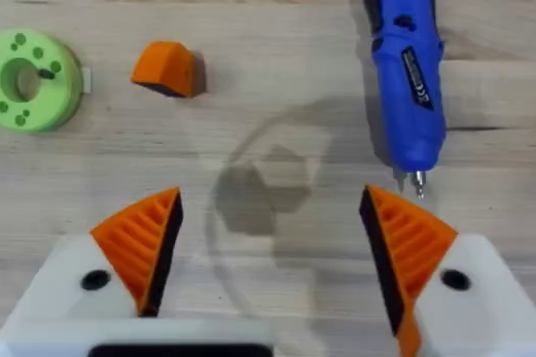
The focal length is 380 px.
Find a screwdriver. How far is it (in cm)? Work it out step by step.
Position in the image: (407, 87)
Endpoints: (380, 99), (440, 92)
Span in pixels = √((440 - 380)² + (99 - 92)²) = 60 px
Real span ≈ 4.5 cm
Distance = focal length × real span / span in pixels = 380 × 4.5 / 60 = 28.5 cm
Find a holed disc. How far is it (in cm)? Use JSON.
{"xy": [27, 79], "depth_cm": 34.3}
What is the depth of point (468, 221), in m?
0.337
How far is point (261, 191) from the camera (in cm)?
34.4
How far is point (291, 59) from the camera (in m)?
0.331
